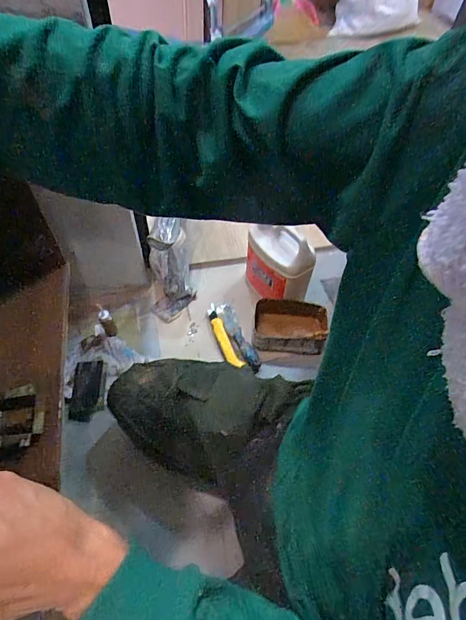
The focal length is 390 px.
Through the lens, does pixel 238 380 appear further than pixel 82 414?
No

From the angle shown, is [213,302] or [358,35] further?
[358,35]

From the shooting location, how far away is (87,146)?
30.2 centimetres

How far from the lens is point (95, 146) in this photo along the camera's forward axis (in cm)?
30.3

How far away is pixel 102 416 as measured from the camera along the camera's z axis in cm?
86.5

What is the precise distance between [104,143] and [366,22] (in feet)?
8.279

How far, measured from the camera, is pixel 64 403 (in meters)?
0.865

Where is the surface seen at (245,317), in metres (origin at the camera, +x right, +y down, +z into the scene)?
(0.033, 0.019, 1.016)

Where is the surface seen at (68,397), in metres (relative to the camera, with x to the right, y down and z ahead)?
(-0.374, 0.198, 0.884)

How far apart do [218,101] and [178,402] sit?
1.457 feet

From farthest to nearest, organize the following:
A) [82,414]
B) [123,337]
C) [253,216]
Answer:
[123,337] → [82,414] → [253,216]

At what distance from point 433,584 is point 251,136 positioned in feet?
1.208

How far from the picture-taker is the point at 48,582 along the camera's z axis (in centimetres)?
21.9

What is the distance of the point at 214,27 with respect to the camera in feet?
5.311

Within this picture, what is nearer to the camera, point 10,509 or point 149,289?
point 10,509

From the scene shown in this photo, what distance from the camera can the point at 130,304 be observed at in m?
1.059

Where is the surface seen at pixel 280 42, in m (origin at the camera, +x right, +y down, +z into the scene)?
(0.251, -1.406, 2.044)

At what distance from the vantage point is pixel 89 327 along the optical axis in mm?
1027

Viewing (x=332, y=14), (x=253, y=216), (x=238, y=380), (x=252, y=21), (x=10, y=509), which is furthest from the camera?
(x=332, y=14)

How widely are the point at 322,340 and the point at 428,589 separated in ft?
2.191

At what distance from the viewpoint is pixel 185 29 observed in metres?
2.096

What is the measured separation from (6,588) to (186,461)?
389 millimetres

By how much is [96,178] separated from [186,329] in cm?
71.4
